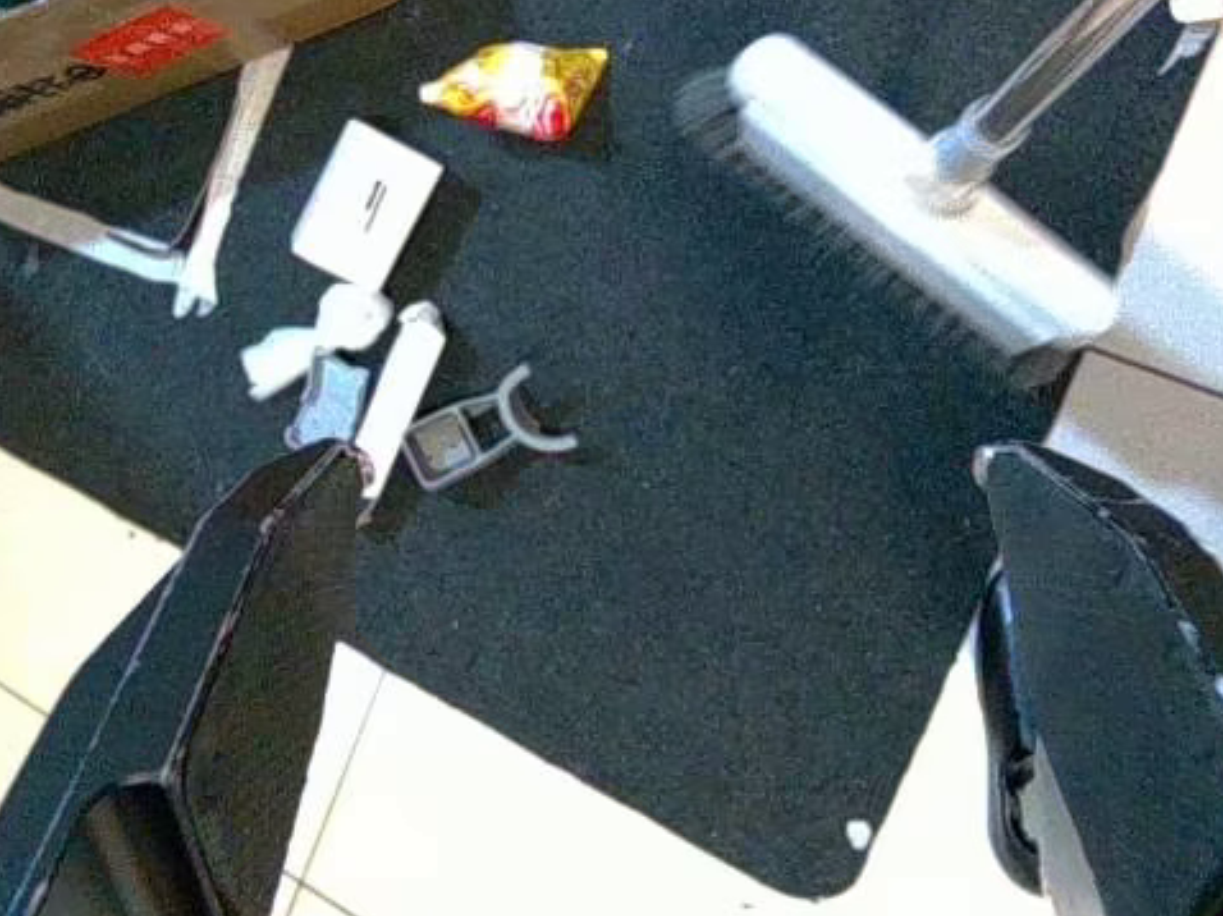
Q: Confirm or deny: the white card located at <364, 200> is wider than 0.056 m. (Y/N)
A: Y.
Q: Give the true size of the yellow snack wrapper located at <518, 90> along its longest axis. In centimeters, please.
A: 12 cm.
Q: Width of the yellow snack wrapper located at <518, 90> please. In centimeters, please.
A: 6 cm.
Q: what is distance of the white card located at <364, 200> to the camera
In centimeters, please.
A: 72 cm.
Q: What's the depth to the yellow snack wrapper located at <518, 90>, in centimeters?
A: 71 cm.
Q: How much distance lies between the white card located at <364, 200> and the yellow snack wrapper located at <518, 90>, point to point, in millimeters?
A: 131 mm.
